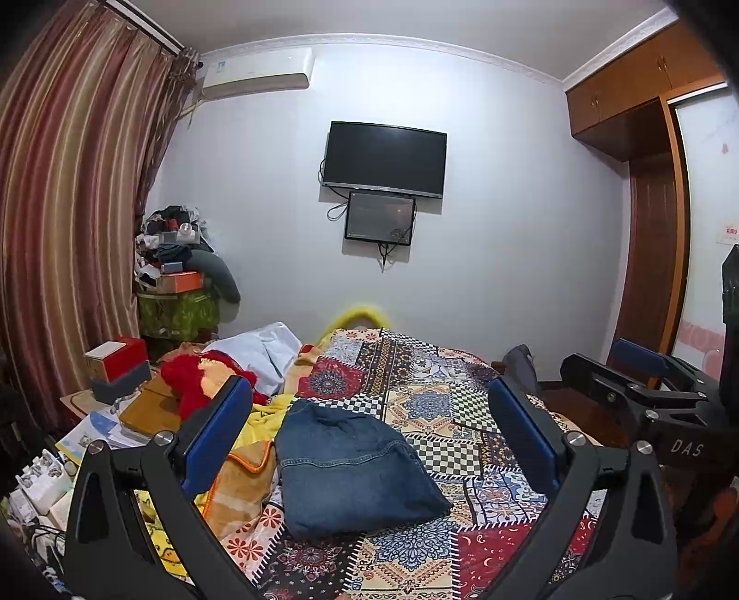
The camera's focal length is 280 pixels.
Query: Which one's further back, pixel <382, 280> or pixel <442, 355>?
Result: Pixel <382, 280>
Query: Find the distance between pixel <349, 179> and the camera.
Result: ~1.61 m
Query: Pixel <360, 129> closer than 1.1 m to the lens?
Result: No
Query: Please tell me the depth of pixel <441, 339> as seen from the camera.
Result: ~1.85 m
